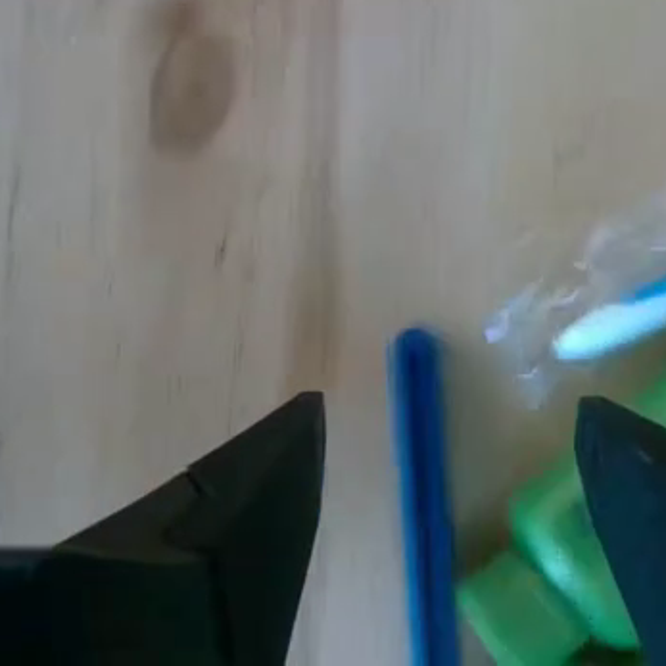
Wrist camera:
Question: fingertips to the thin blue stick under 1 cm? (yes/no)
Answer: no

